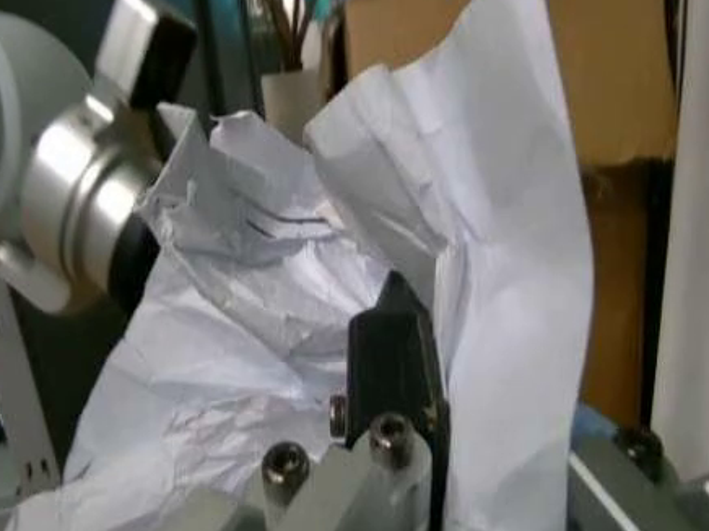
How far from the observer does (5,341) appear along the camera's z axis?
0.64m

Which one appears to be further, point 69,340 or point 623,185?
point 69,340

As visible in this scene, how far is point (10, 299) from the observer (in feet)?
2.08

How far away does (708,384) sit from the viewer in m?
0.47

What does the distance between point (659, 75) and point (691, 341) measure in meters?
0.20

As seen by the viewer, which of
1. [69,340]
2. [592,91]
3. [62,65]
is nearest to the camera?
[62,65]

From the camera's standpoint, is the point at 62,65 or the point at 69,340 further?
the point at 69,340

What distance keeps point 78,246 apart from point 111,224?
0.077 ft

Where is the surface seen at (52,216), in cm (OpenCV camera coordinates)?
(-15.7, -1.9, 27.7)

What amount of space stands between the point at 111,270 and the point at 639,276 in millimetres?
565

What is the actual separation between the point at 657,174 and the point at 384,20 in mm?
331

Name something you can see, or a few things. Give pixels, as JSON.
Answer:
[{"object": "crumpled white paper wad", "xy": [335, 301]}]

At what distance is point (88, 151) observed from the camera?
27.2cm

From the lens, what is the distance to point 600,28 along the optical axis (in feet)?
1.74

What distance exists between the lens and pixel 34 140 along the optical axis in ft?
0.93

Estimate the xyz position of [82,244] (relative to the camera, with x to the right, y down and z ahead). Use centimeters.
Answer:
(-14.4, -0.8, 28.0)

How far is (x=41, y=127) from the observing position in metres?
0.28

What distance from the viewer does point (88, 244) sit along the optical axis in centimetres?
27.9
